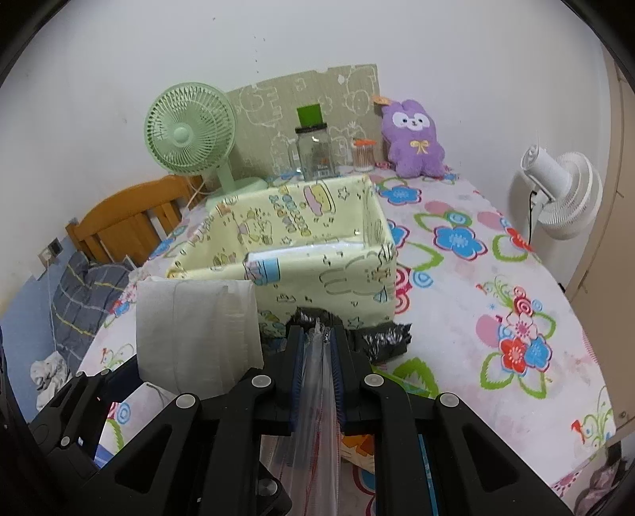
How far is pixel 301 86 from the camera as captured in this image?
495 millimetres

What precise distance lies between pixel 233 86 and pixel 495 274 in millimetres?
714

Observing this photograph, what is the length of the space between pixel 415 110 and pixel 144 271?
71.1 cm

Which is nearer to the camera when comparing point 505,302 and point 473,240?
point 505,302

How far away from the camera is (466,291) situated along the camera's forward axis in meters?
0.234

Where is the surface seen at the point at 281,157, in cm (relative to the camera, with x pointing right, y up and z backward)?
(-9.5, 32.2, -63.3)

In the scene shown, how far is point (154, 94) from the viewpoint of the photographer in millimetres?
472

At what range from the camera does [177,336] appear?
102mm

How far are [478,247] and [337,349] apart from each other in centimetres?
29.0

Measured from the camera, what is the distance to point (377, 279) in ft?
0.573

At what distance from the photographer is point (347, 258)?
0.535ft

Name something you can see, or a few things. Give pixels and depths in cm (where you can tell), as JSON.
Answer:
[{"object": "black crinkled bag", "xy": [380, 337], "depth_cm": 18.0}, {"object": "clear plastic bag", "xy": [317, 397]}, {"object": "roll", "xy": [197, 334], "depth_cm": 9.8}, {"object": "box", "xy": [325, 274], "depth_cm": 17.3}]

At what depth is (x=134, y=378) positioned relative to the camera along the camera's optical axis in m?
0.113

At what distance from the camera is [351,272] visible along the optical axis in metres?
0.170

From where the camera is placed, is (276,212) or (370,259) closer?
(370,259)

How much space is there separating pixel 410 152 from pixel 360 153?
0.124 meters

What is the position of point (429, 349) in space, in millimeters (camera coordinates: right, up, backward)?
(103, -70, -196)

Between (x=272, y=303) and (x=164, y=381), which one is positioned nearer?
(x=164, y=381)
